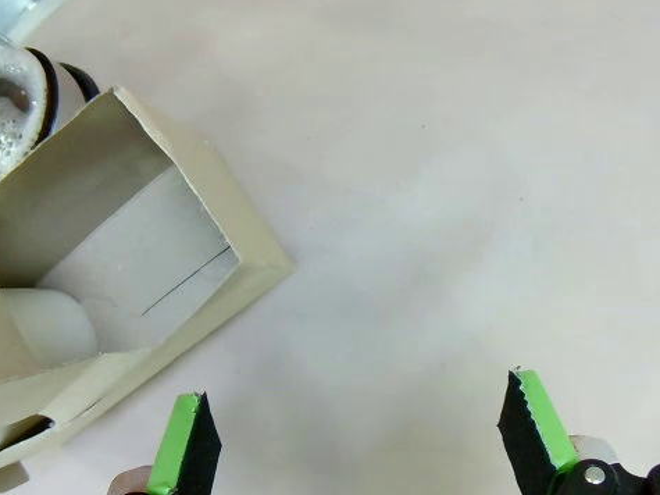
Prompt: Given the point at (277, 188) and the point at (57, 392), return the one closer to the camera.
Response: point at (57, 392)

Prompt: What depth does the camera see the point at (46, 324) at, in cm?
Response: 21.7

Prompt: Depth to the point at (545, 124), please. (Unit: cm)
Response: 23.6

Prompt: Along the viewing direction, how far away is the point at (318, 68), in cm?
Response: 25.5

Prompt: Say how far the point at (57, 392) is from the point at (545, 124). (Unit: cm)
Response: 25.5

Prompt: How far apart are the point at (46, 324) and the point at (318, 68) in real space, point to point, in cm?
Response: 19.0

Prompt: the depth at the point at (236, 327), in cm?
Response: 24.7

